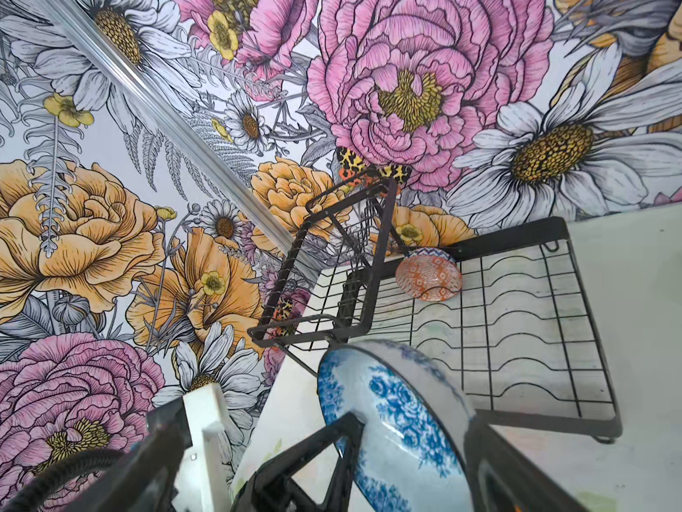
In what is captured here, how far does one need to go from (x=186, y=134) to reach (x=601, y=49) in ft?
2.43

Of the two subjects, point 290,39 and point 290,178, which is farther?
point 290,178

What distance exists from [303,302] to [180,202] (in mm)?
436

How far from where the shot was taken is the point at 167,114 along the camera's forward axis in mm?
640

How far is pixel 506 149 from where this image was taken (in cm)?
49.3

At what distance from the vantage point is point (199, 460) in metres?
0.17

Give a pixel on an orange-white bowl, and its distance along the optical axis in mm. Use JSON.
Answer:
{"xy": [428, 274], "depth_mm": 515}

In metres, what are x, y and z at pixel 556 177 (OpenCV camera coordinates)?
(0.350, -0.118, 0.498)

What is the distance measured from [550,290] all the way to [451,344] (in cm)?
16.2

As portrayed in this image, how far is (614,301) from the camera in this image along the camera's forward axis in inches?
16.55

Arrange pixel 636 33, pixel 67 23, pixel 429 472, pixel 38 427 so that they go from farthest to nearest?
pixel 67 23 → pixel 38 427 → pixel 636 33 → pixel 429 472

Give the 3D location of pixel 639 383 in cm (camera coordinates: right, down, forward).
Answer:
(34.8, 13.9, 35.4)

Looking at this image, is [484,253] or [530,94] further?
[484,253]

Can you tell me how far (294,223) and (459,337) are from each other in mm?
516

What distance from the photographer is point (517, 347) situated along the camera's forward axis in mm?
429

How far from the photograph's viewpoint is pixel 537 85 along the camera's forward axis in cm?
42.0

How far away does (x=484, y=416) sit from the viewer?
0.37 m

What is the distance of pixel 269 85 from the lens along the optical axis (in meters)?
0.54
